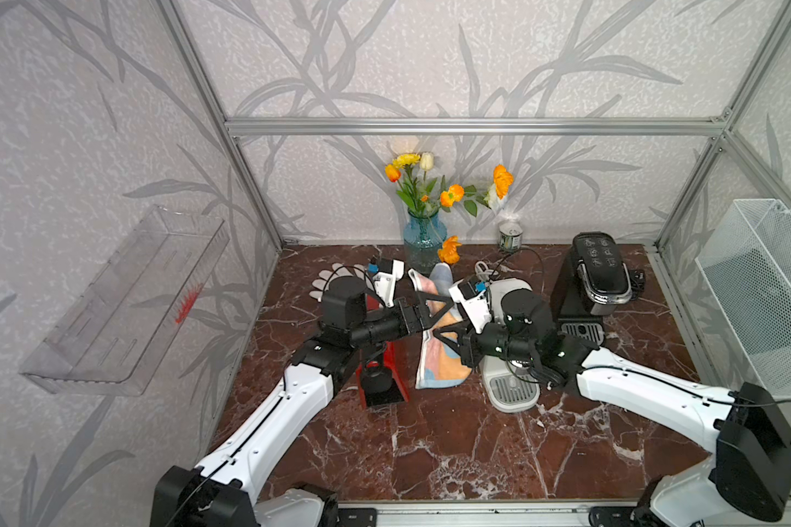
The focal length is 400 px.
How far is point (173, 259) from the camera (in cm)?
77.0
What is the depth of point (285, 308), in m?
1.089
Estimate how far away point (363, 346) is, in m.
0.661
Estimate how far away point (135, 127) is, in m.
0.722
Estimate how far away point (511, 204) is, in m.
1.176
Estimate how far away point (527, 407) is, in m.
0.904
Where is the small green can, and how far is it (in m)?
(510, 235), 1.180 m
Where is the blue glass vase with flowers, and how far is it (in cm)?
(426, 246), 107.8 cm
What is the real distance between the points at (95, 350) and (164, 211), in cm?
27.6
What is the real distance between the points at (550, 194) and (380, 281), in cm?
64.4
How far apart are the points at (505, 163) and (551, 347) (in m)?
0.607
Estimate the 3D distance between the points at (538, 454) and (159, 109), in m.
1.027
